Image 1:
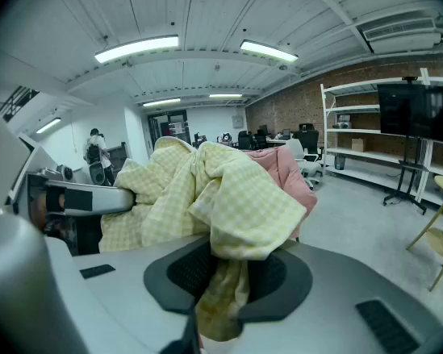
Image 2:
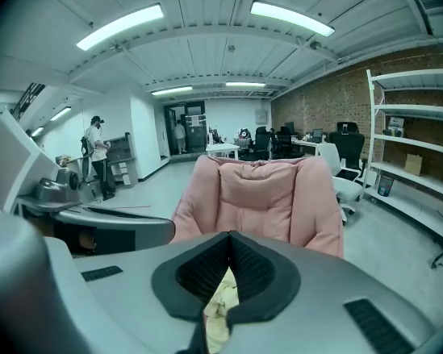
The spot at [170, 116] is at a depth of four hundred seventy centimetres.
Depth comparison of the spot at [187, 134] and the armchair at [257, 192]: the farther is the spot at [187, 134].
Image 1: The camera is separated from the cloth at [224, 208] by nine centimetres.
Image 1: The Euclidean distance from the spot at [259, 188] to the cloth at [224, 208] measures three centimetres.
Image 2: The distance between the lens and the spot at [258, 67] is two hundred fifty-nine centimetres.
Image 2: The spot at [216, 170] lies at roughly sixty-two centimetres from the camera.
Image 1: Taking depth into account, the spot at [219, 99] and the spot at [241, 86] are one hundred nine centimetres apart.
